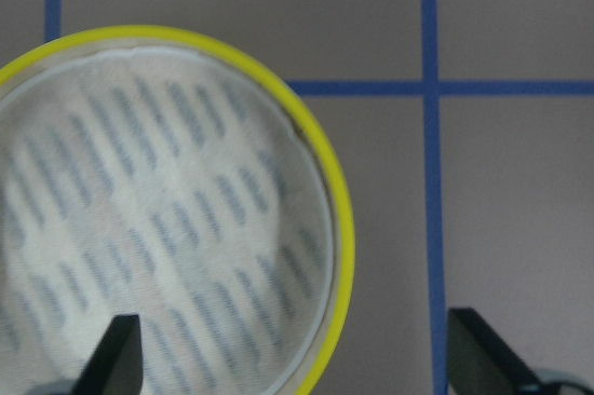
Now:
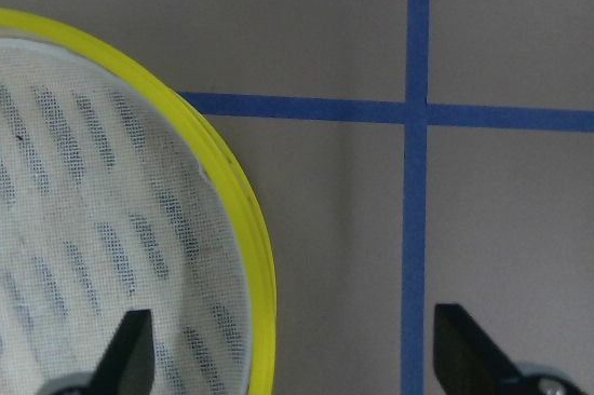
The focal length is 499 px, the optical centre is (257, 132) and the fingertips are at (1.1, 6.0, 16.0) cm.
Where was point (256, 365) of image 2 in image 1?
[340, 265]
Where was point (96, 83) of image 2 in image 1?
[211, 75]
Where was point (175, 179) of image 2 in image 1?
[270, 141]
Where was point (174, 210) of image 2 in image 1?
[270, 164]
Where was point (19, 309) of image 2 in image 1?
[165, 240]
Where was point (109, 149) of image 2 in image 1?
[222, 122]
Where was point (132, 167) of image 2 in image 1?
[238, 135]
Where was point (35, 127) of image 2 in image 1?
[168, 109]
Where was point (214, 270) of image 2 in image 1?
[299, 204]
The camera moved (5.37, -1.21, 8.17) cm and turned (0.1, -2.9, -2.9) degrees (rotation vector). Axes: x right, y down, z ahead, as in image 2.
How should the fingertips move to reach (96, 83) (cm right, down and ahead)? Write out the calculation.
Same point in image 1: (211, 75)
Lens distortion: small
With the camera's turn undone = (211, 75) rotated by (-0.1, 2.9, 2.9) degrees = (239, 74)
Shift in x = 239 - 96 = 143 px
Pixels from centre = 239 - 257 = -18 px
Depth = (focal length * move right - pixels from centre * move ahead) / shift = (499 * 5.37 - (-18) * 8.17) / 143 = (2679.63 - (-147.06)) / 143 = 2826.69 / 143 = 19.8 cm
Right of the camera = (x - centre x) * depth / focal length = (96 - 257) * 19.8 / 499 = -6.4 cm
Down from the camera = (y - centre y) * depth / focal length = (83 - 132) * 19.8 / 499 = -1.9 cm
Offset = (right, down, depth) - fingertips = (-6.4, -1.9, 19.8) - (1.1, 6.0, 16.0) = (-7.5, -7.9, 3.8) cm
Would the fingertips close on that exact spot? no
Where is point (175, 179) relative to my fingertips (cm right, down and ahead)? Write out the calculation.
Same point in image 1: (270, 141)
Lens distortion: small
With the camera's turn undone = (270, 141) rotated by (-0.1, 2.9, 2.9) degrees = (295, 143)
Shift in x = 295 - 175 = 120 px
Pixels from centre = 295 - 257 = 38 px
Depth = (focal length * move right - pixels from centre * move ahead) / shift = (499 * 5.37 - 38 * 8.17) / 120 = (2679.63 - 310.46) / 120 = 2369.17 / 120 = 19.7 cm
Right of the camera = (x - centre x) * depth / focal length = (175 - 257) * 19.7 / 499 = -3.2 cm
Down from the camera = (y - centre y) * depth / focal length = (179 - 132) * 19.7 / 499 = 1.9 cm
Offset = (right, down, depth) - fingertips = (-3.2, 1.9, 19.7) - (1.1, 6.0, 16.0) = (-4.3, -4.1, 3.7) cm
Would the fingertips close on that exact spot? no
